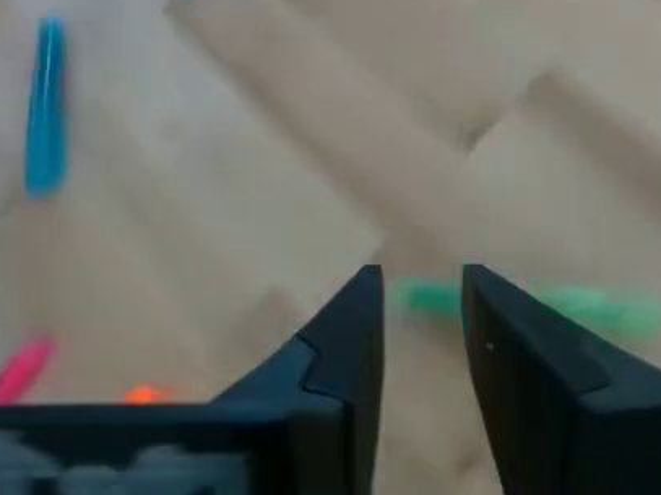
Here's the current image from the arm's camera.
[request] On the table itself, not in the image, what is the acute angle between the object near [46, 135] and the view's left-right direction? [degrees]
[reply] 89°
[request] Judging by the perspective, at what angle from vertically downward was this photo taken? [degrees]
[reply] 20°
